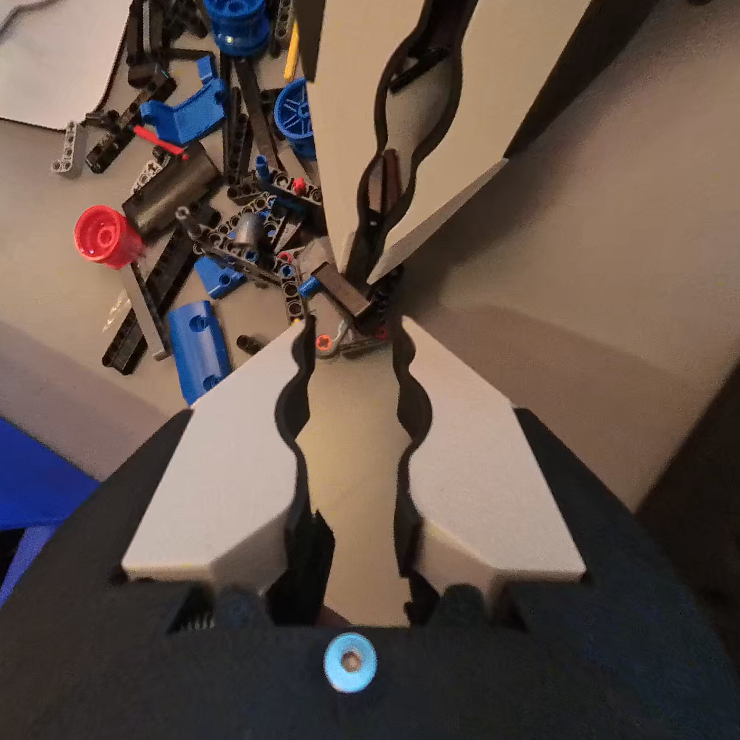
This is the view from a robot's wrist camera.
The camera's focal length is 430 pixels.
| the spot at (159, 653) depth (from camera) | 4.9 centimetres |
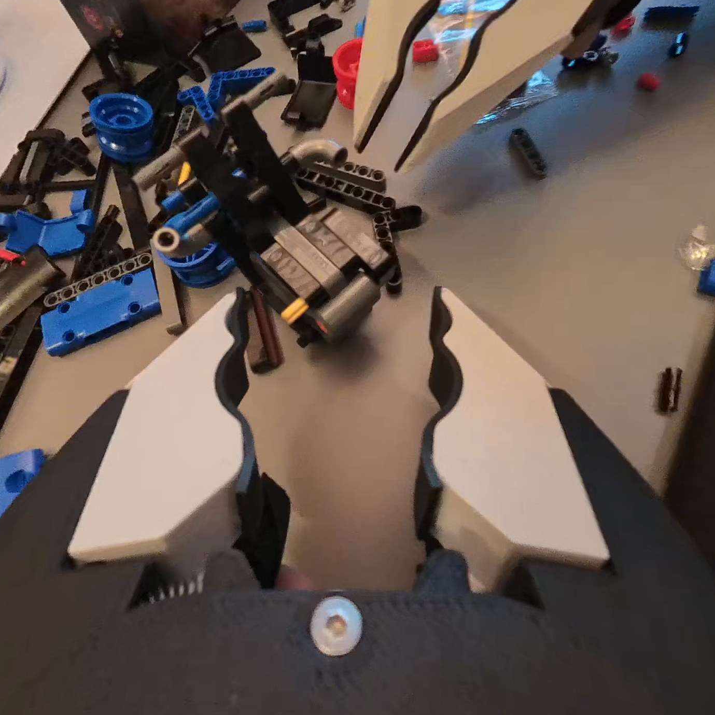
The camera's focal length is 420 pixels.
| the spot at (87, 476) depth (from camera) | 7.1 centimetres |
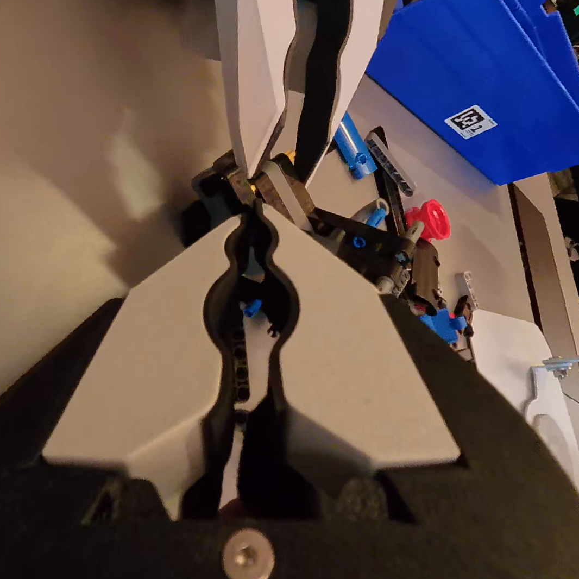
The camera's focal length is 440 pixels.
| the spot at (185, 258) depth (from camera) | 10.4 centimetres |
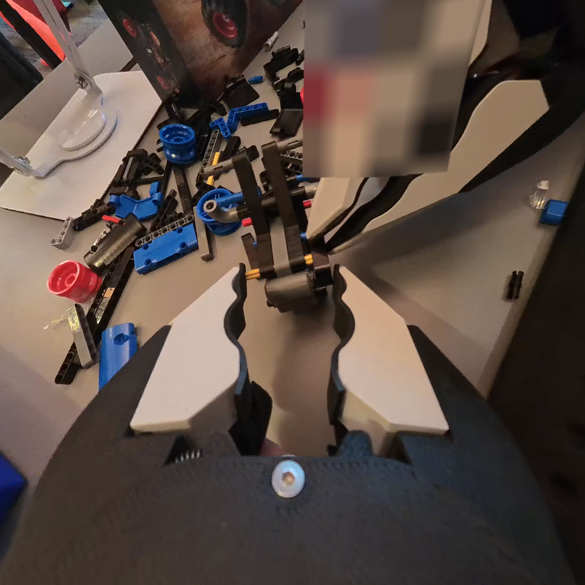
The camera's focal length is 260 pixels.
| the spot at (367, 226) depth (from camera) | 12.3 centimetres |
